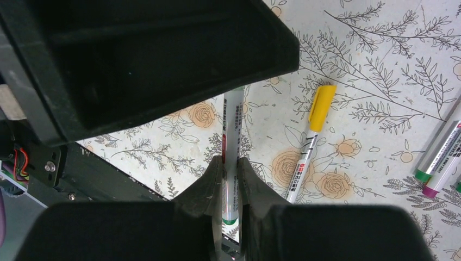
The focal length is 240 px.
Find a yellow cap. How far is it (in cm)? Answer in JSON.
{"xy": [325, 89], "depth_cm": 19.8}
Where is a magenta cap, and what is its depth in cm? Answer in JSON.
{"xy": [429, 192], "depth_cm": 19.3}
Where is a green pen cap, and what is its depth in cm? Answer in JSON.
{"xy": [421, 176], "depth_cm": 19.3}
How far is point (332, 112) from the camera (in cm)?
20.9
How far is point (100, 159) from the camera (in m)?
0.299
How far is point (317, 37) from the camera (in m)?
0.200
